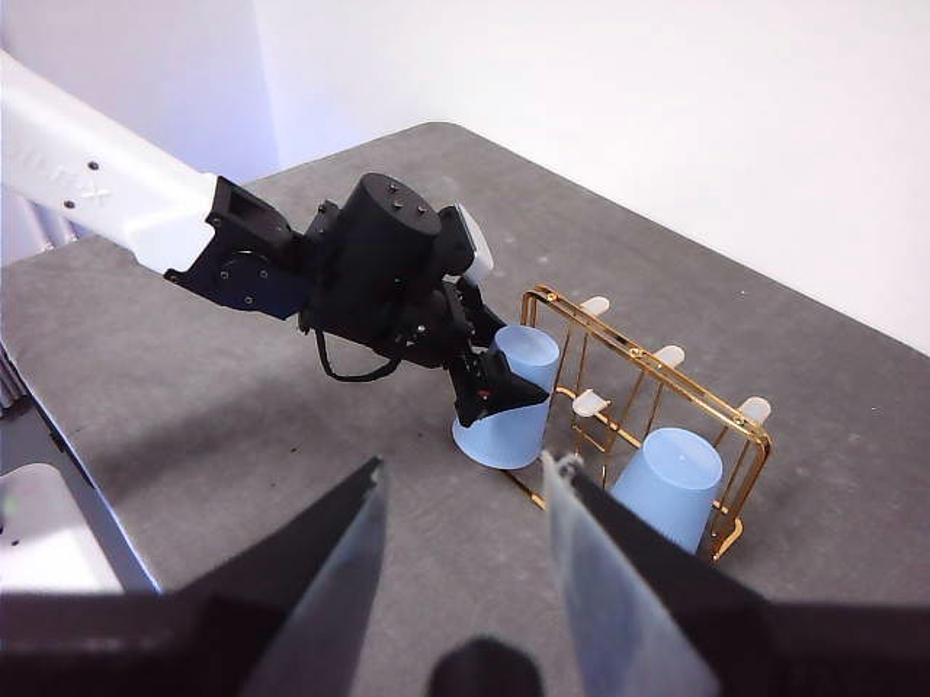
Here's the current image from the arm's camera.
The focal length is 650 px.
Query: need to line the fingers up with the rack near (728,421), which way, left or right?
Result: right
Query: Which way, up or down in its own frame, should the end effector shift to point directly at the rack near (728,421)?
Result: down
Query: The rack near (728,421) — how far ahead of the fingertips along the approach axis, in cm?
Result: 30.3 centimetres
